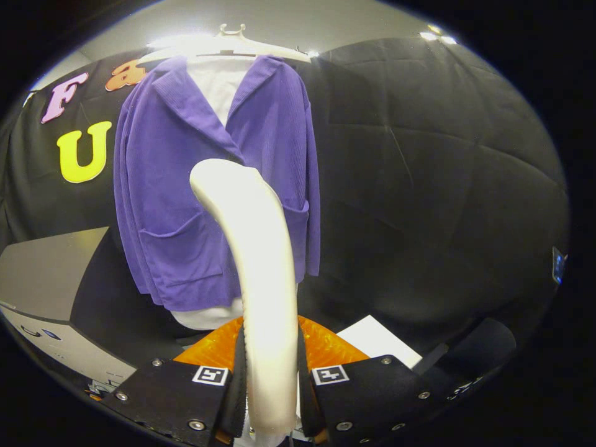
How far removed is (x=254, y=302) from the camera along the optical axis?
0.348 feet

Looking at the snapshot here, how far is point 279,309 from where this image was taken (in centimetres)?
10.5

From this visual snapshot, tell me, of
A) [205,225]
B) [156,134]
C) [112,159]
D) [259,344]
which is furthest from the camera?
[112,159]

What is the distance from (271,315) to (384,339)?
71.8 cm

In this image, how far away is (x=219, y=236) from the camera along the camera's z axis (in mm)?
349

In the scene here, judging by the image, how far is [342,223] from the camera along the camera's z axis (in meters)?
0.867

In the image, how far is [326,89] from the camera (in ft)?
2.340

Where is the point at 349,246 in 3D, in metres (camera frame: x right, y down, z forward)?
(0.227, 0.114, 0.846)

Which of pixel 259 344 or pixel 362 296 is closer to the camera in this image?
pixel 259 344

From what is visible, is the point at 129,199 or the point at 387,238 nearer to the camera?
the point at 129,199

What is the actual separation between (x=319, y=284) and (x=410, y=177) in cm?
80.0

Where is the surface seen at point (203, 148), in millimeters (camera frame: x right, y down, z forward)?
(-149, -144, 279)

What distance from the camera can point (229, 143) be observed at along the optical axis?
0.280 metres

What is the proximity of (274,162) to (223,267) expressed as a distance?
0.251m

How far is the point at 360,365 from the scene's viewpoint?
6.4 centimetres

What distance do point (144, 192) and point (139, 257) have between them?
15.2 cm

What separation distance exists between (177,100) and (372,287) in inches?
35.81

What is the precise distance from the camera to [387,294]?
0.695m

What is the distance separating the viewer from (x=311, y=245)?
0.445 metres

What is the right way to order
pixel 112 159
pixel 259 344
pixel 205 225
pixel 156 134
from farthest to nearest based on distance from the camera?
1. pixel 112 159
2. pixel 205 225
3. pixel 156 134
4. pixel 259 344

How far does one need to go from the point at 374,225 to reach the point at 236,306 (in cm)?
56.7

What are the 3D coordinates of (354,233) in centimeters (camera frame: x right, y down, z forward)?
(23.6, 4.5, 81.5)

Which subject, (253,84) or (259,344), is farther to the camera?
(253,84)
